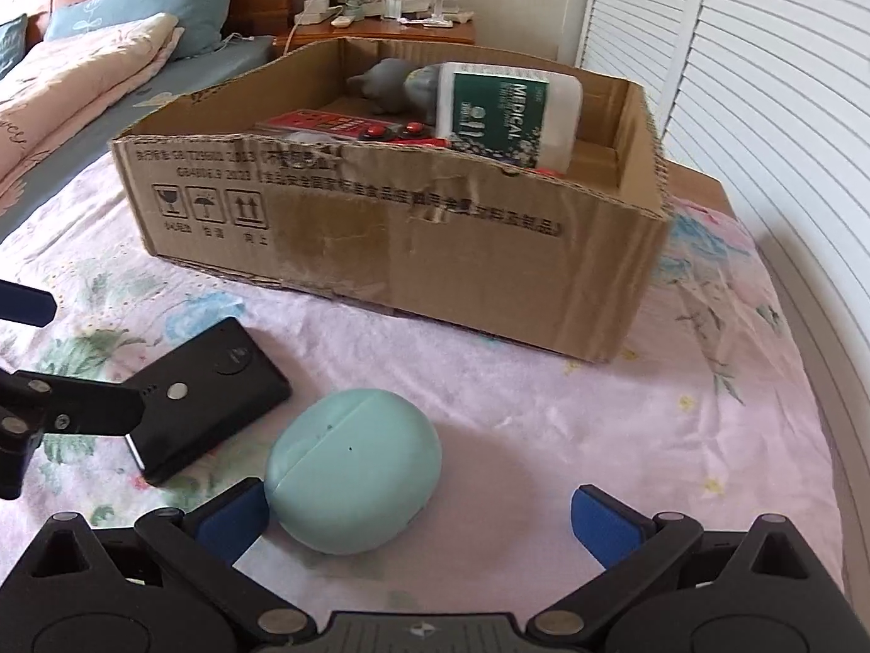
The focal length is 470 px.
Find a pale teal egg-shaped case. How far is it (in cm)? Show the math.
Pixel: (355, 466)
Edges: (294, 537), (410, 404)
Size in the image = √((410 − 294)² + (537 − 404)²) = 176 px
Real size ≈ 5.0 cm
Depth = focal length × real size ÷ size in the image = 470 × 5.0 ÷ 176 = 13.4 cm
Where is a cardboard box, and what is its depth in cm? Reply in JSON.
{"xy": [492, 247], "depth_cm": 16.0}
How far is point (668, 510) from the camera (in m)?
0.151
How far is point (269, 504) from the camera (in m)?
0.125
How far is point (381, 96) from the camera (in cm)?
30.5
